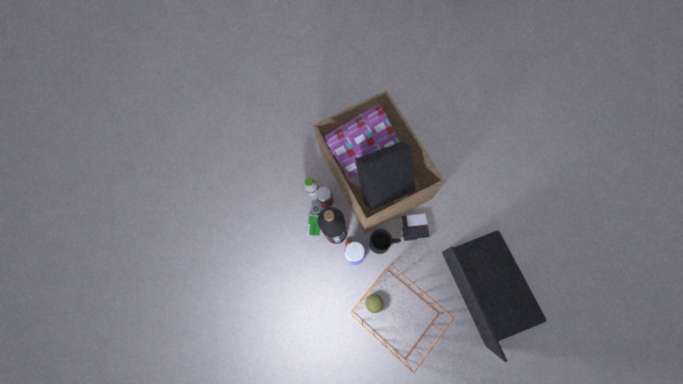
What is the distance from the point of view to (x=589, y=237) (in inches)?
47.15

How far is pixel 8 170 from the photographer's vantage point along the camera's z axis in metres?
1.423

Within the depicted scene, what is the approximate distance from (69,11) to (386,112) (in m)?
1.760

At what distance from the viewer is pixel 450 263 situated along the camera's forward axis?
1.125 metres

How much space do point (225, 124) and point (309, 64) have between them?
1.553ft

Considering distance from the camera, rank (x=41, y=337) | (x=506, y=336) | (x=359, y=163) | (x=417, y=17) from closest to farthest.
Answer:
(x=359, y=163)
(x=506, y=336)
(x=41, y=337)
(x=417, y=17)

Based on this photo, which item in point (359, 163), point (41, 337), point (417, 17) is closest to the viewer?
point (359, 163)

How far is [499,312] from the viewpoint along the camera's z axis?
1.129m

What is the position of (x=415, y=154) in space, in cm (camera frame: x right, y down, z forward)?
(27.2, -13.8, 117.7)

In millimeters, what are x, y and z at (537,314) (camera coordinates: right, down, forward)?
(684, 426, 1121)

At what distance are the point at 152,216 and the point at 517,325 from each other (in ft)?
4.751

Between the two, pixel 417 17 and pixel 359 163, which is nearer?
pixel 359 163

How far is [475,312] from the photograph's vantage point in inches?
40.96

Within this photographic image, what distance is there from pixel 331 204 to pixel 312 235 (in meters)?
0.141

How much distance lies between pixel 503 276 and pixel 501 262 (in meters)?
0.049

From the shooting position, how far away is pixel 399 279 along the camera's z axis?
1.188 metres

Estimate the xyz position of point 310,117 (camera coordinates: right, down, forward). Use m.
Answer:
(-0.135, -0.326, 1.412)

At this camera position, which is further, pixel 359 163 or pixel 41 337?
pixel 41 337

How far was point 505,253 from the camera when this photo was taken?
3.893 feet

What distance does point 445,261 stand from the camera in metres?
1.202

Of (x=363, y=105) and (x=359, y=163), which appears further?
(x=363, y=105)

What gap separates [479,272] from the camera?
3.847 ft

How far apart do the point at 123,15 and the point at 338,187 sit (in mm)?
1454
